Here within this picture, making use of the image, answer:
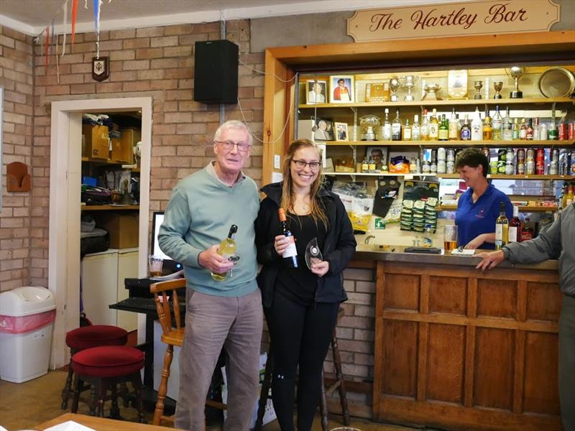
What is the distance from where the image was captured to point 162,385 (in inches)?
118

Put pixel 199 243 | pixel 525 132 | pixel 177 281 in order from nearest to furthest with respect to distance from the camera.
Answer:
1. pixel 199 243
2. pixel 177 281
3. pixel 525 132

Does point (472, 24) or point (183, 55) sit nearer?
point (472, 24)

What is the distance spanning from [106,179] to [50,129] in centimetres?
155

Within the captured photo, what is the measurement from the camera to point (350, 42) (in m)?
3.72

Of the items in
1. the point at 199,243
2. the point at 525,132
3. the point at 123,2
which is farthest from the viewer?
the point at 525,132

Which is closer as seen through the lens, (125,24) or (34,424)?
(34,424)

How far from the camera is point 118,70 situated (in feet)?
14.0

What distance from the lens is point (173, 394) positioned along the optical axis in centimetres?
345

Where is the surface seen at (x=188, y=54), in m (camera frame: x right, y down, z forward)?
(-0.72, -1.18, 4.09)

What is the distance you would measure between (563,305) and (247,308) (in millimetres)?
1642

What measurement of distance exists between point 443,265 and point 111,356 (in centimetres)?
198

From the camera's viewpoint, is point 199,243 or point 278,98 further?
point 278,98

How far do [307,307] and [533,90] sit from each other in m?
3.93

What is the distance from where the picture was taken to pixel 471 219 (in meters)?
4.07

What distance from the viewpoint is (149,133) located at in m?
4.18

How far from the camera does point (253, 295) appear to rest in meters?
2.56

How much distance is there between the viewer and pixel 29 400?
149 inches

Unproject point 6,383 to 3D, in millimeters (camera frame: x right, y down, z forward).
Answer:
(-2079, 1240, 4129)

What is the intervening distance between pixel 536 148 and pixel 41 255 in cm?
454

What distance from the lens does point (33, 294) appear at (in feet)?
14.2

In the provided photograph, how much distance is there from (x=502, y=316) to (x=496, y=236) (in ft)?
1.69

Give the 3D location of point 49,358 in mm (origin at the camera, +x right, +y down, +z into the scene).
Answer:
(-1890, 1132, 4434)
